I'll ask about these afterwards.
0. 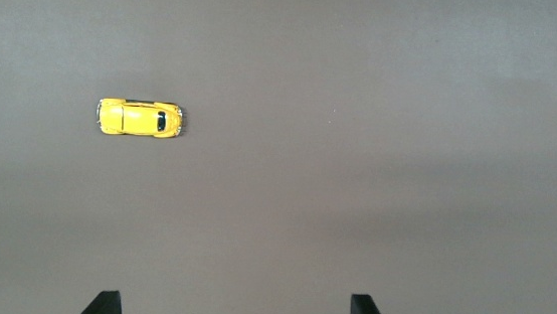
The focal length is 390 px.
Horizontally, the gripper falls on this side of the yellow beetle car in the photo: right
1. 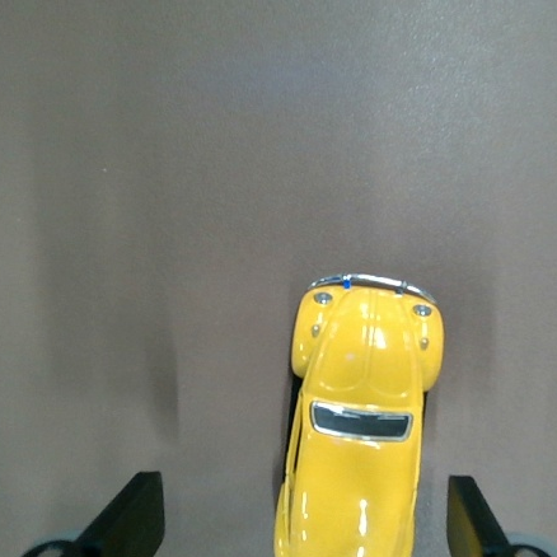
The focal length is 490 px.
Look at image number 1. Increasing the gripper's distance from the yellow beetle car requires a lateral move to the left.
